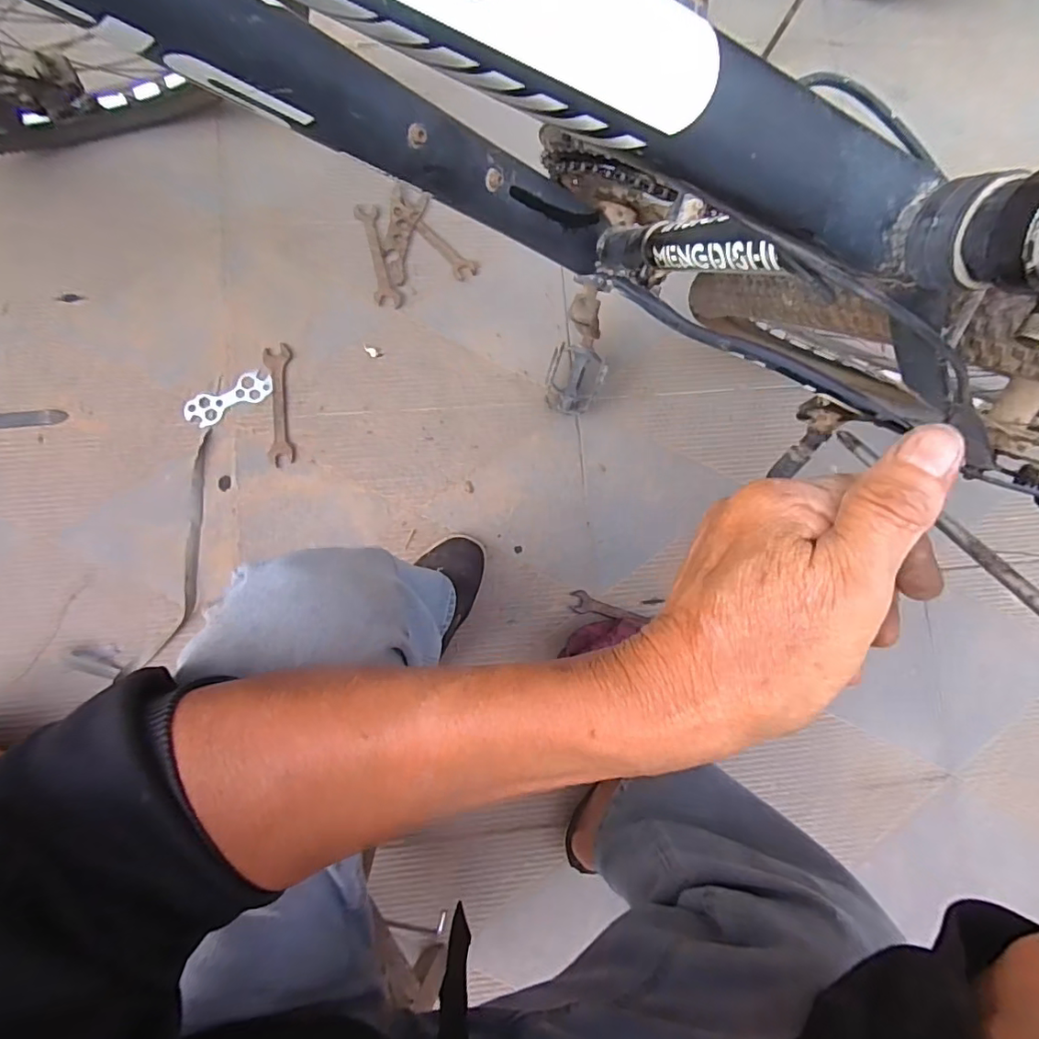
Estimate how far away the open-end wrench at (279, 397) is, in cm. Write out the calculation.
Edges: (279, 343), (282, 465)
True span across the line of sight ≈ 17.7 cm
Span in pixels = √((282 - 279)² + (465 - 343)²) = 122 px
Focal length ≈ 520 px
Distance = focal length · true span / span in pixels = 520 · 17.7 / 122 = 75.4 cm
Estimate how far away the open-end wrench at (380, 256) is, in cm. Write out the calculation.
Edges: (366, 205), (392, 307)
True span across the line of sight ≈ 15.8 cm
Span in pixels = √((392 - 366)² + (307 - 205)²) = 105 px
Distance = focal length · true span / span in pixels = 520 · 15.8 / 105 = 78.2 cm
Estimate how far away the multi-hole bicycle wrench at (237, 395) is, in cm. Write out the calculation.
Edges: (184, 420), (271, 377)
True span across the line of sight ≈ 13.9 cm
Span in pixels = √((271 - 184)² + (420 - 377)²) = 97 px
Distance = focal length · true span / span in pixels = 520 · 13.9 / 97 = 74.5 cm
